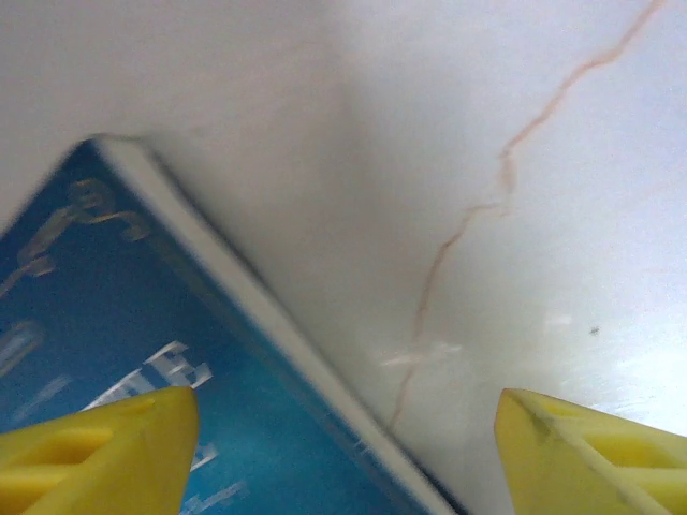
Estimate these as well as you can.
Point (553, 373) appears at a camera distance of 10.7 cm.
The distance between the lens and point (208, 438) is 11.0 cm.
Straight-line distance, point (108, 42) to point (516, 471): 12.7 cm.
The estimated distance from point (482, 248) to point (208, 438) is 8.5 cm.
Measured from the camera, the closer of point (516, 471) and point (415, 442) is point (516, 471).
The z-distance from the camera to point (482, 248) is 9.9 cm.
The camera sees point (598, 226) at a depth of 9.4 cm.
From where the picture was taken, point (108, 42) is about 9.4 cm away.
